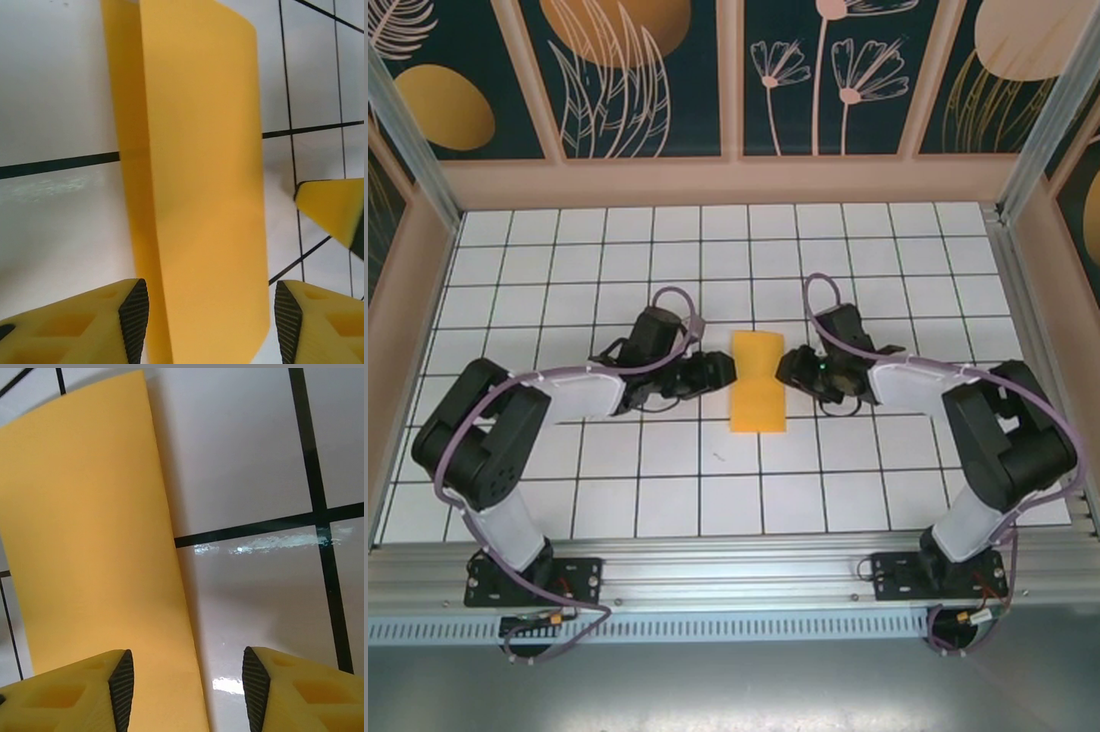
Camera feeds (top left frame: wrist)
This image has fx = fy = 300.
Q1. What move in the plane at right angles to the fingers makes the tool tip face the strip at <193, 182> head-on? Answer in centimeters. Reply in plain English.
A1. Needs 0.8 centimetres left and 1.0 centimetres up to point at the strip at <193, 182>.

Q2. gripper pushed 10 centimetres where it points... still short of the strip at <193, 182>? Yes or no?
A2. no

